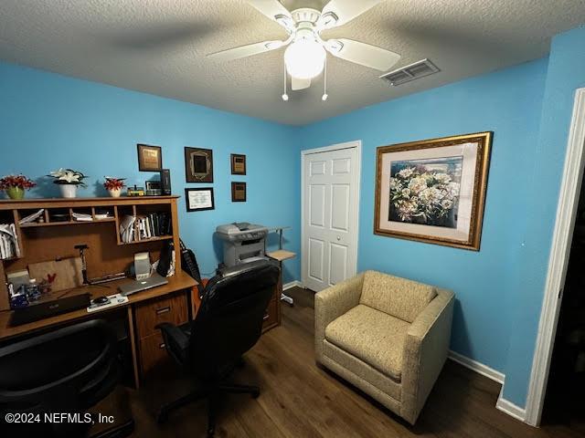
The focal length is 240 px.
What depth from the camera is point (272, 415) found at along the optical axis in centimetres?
159

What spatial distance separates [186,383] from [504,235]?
267 cm

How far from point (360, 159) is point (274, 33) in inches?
64.2

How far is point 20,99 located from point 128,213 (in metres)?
1.02

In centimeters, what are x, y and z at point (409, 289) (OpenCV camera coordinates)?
(101, 61, 206)

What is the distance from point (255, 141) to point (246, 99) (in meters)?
0.71

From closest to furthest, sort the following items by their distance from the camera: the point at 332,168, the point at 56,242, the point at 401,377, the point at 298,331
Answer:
the point at 401,377
the point at 56,242
the point at 298,331
the point at 332,168

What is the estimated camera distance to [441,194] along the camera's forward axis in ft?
6.83

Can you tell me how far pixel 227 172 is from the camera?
9.13ft

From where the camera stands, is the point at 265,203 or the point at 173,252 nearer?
the point at 173,252

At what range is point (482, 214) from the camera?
189cm

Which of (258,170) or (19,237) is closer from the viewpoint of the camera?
(19,237)

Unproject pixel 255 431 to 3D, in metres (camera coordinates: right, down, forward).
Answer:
(-0.23, 1.33, 1.49)

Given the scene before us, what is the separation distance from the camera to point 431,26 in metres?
1.30

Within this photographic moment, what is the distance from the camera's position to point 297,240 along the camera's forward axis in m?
3.60

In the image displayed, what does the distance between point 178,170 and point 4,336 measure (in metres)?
1.65

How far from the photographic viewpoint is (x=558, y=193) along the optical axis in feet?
4.39

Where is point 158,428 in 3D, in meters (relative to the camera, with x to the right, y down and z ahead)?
(-0.84, 1.31, 1.49)

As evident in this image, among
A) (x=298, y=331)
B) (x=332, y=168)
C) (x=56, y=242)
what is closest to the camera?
(x=56, y=242)

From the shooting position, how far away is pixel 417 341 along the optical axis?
4.60 ft

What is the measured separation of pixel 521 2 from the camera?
1108mm

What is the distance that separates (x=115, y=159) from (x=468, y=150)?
2964 mm

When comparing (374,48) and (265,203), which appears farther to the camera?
(265,203)
